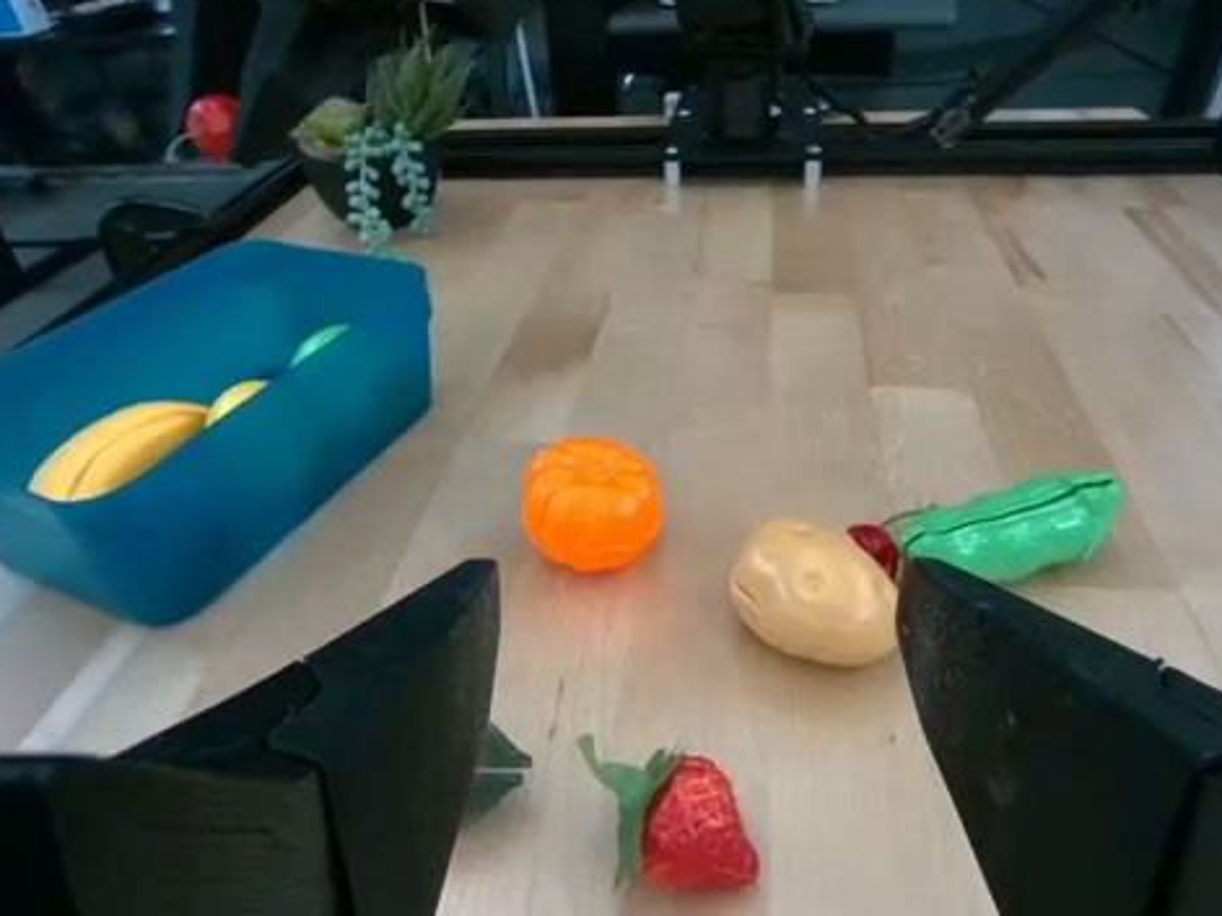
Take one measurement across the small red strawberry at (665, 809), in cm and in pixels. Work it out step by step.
Actual span ≈ 2.9 cm
Endpoints: (621, 822), (732, 792)
Span in the image = √((732 − 621)² + (822 − 792)²) = 115 px
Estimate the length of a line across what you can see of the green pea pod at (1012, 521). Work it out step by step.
Actual span ≈ 2.9 cm
Endpoints: (1003, 490), (1028, 575)
Span in the image = √((1028 − 1003)² + (575 − 490)²) = 89 px
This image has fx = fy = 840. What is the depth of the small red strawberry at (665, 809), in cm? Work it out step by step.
Distance from the camera = focal length × actual span ÷ span in the image = 840 × 2.9 ÷ 115 = 21.2 cm
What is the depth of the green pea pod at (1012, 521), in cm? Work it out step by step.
Distance from the camera = focal length × actual span ÷ span in the image = 840 × 2.9 ÷ 89 = 27.4 cm
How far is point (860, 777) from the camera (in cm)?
23.8
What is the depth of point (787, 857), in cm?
22.1
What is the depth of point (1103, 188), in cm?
59.7
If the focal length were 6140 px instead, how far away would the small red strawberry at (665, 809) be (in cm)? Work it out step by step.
Distance from the camera = focal length × actual span ÷ span in the image = 6140 × 2.9 ÷ 115 = 154.8 cm
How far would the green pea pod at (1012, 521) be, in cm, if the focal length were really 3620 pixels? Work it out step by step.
Distance from the camera = focal length × actual span ÷ span in the image = 3620 × 2.9 ÷ 89 = 118.0 cm
